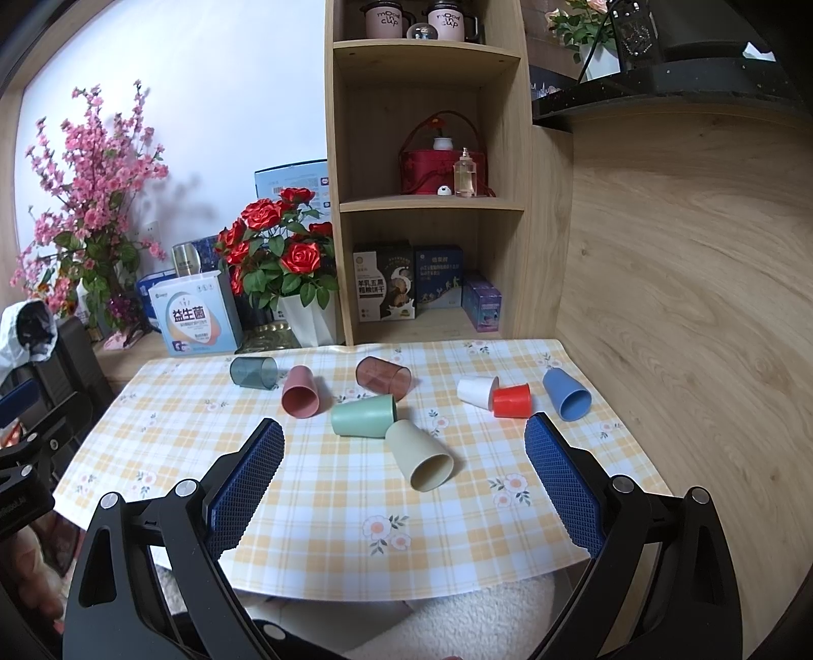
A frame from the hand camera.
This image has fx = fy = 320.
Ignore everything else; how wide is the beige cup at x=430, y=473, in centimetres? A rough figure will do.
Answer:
6 cm
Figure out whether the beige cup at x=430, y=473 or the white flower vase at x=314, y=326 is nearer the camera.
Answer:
The beige cup
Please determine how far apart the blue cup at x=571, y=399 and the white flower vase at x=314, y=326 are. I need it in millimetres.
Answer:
570 mm
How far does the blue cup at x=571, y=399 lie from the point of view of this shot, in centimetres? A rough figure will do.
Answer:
51 cm
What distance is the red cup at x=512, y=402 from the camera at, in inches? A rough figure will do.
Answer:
20 in
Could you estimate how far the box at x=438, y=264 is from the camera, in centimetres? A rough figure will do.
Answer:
93 cm
